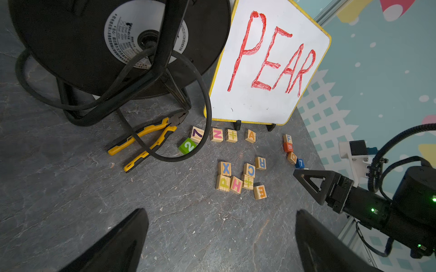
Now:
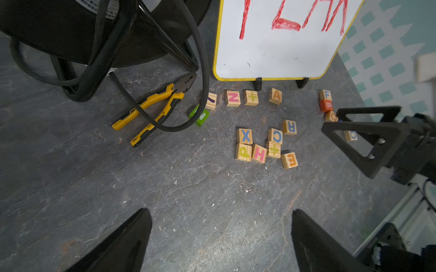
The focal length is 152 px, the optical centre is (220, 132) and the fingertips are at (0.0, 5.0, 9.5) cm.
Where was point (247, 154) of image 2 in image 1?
[226, 185]
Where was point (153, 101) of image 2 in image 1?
[149, 131]
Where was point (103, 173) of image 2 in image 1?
[91, 197]
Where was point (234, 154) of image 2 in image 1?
[215, 184]
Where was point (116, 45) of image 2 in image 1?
[138, 90]
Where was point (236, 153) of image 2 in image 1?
[217, 183]
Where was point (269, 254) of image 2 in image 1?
out of view
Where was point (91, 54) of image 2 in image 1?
[107, 90]
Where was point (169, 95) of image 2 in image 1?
[163, 127]
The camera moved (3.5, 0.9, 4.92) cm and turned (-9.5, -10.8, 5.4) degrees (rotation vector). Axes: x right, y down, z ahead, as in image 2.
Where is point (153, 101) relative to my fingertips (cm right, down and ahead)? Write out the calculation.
In image 1: (149, 131)
Lens distortion: small
With the camera's turn undone = (149, 131) rotated by (9.5, 10.8, -5.4) degrees = (180, 111)
Parallax in x = 180 − 153 = 27 px
Pixels from centre = 180 − 220 = -40 px
Depth = (focal length × move right − pixels from centre × move ahead) / parallax = (152 × 3.5 − (-40) × 4.92) / 27 = (532 − (-196.8)) / 27 = 728.8 / 27 = 27.0 cm
Right of the camera ≈ -11.8 cm
Down from the camera ≈ -5.1 cm
Offset = (right, down, depth) − fingertips = (-11.8, -5.1, 27.0) − (0.0, 5.0, 9.5) = (-11.8, -10.1, 17.5) cm
Between the fingers? no
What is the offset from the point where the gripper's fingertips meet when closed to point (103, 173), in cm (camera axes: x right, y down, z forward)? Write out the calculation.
In image 1: (91, 197)
Lens distortion: small
With the camera's turn undone = (91, 197) rotated by (9.5, 10.8, -5.4) degrees = (143, 172)
Parallax in x = 143 − 103 = 40 px
Pixels from centre = 143 − 220 = -77 px
Depth = (focal length × move right − pixels from centre × move ahead) / parallax = (152 × 3.5 − (-77) × 4.92) / 40 = (532 − (-378.84)) / 40 = 910.84 / 40 = 22.8 cm
Right of the camera ≈ -17.5 cm
Down from the camera ≈ 5.8 cm
Offset = (right, down, depth) − fingertips = (-17.5, 5.8, 22.8) − (0.0, 5.0, 9.5) = (-17.5, 0.8, 13.3) cm
Between the fingers? no
